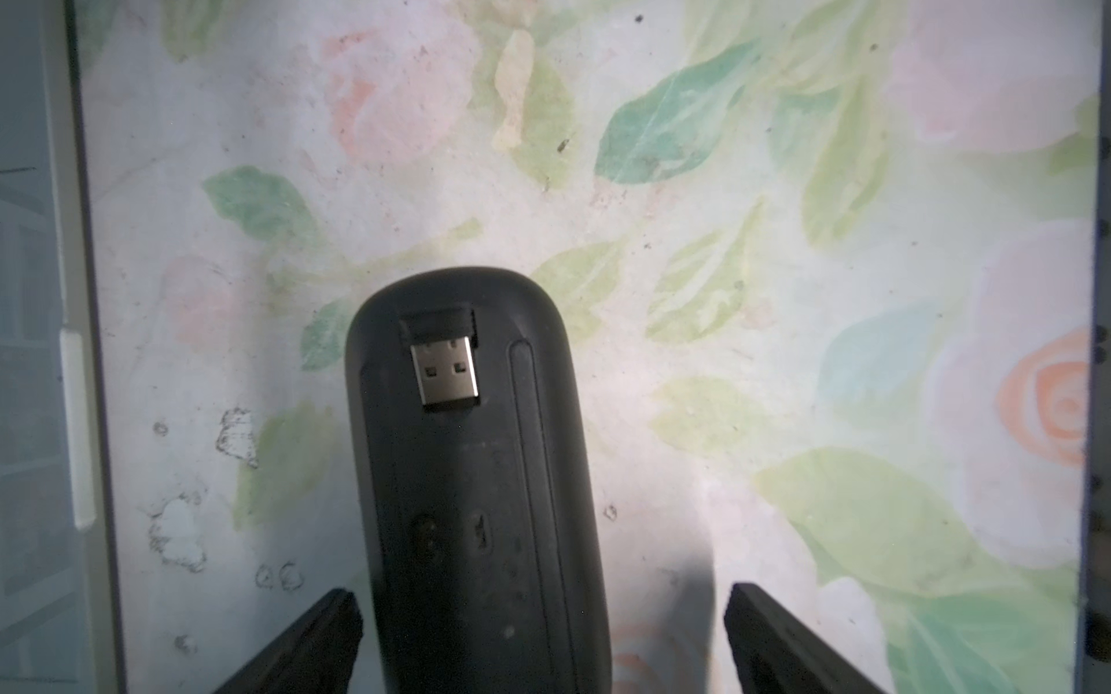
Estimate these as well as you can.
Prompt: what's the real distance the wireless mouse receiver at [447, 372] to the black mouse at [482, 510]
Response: Around 2.8 centimetres.

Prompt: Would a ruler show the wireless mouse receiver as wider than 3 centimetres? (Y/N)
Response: N

